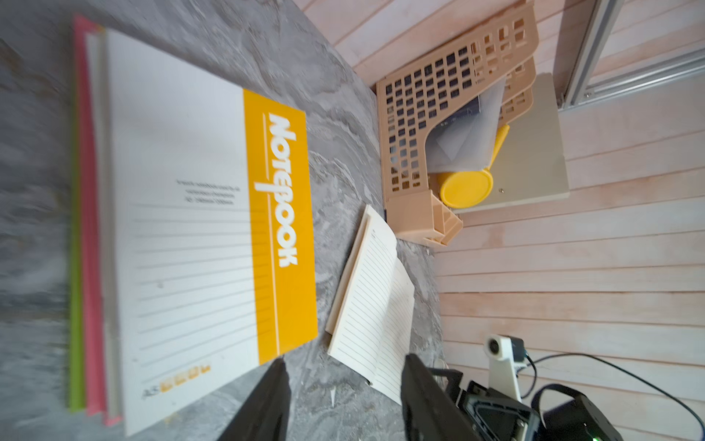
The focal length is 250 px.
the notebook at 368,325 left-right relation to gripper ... right
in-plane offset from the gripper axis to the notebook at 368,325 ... right 3.3 cm and down 19.4 cm
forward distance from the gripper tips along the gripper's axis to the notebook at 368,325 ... 19.6 cm
